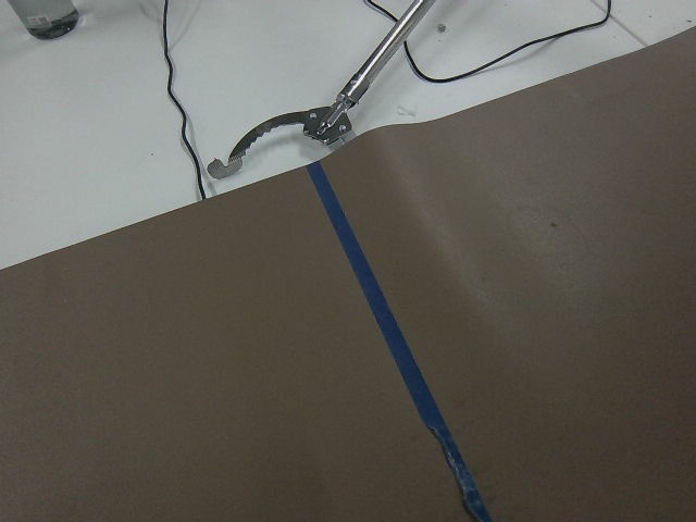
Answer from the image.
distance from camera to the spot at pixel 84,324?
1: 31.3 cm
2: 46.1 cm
1
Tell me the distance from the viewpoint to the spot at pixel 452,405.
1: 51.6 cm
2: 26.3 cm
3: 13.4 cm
2
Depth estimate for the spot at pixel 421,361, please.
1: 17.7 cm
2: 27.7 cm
2
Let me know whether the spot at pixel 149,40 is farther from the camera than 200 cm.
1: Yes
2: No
2
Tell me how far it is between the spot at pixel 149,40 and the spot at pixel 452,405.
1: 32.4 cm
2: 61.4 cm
2
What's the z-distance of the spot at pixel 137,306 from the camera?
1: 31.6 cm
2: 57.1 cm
1
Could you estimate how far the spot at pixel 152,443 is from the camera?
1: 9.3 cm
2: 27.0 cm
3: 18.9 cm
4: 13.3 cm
2
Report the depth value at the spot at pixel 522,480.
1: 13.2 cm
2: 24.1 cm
2
